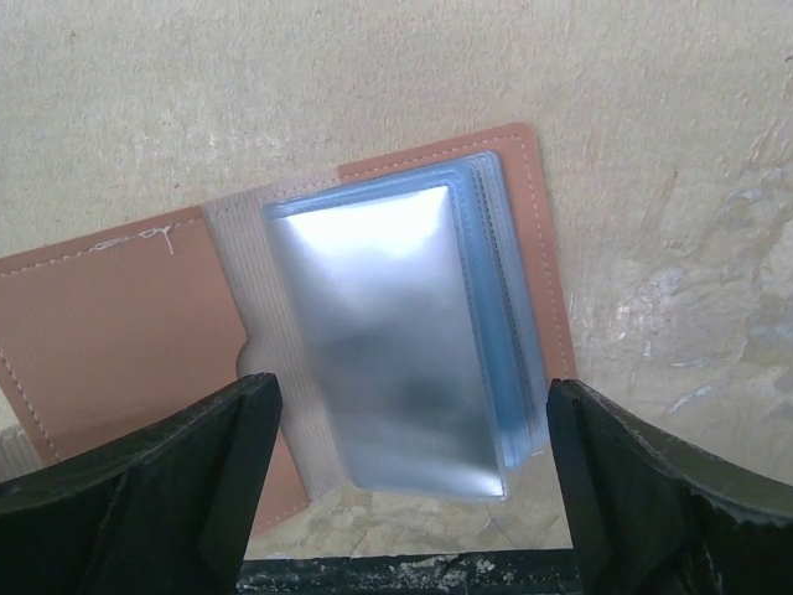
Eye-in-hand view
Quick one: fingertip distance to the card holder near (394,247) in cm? 3.9 cm away.
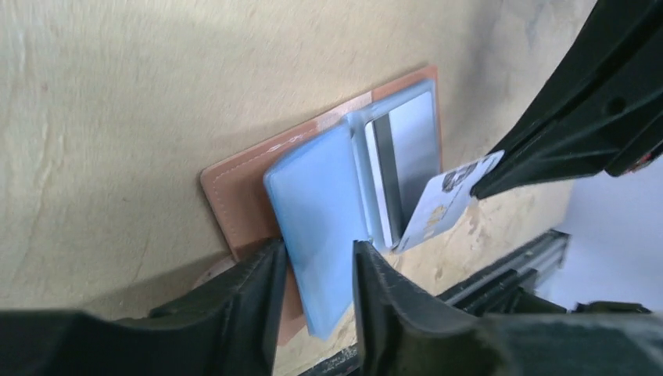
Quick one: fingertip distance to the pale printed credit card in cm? 9.3 cm away.
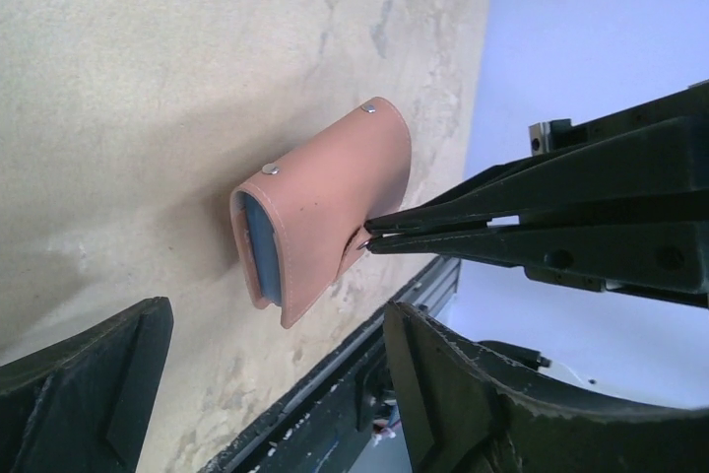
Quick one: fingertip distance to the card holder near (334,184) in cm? 6.3 cm away.
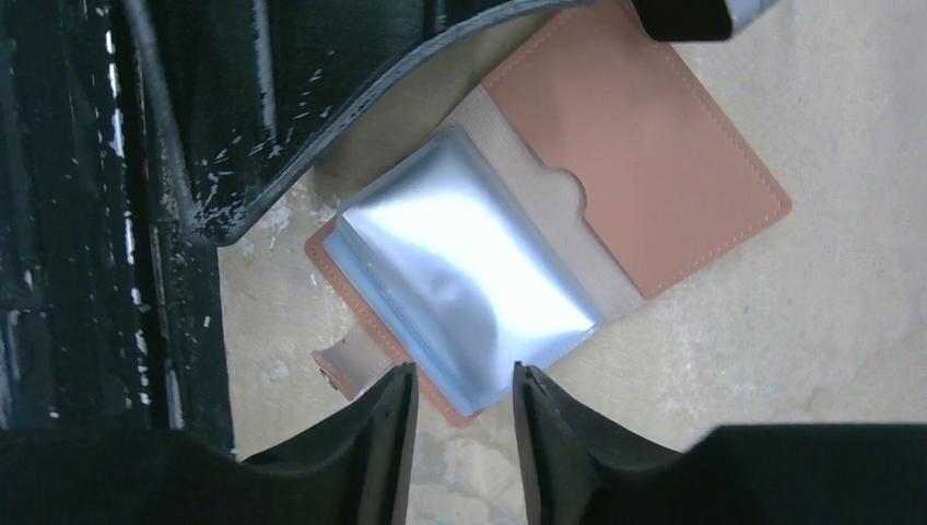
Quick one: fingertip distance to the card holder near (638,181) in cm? 11.0 cm away.
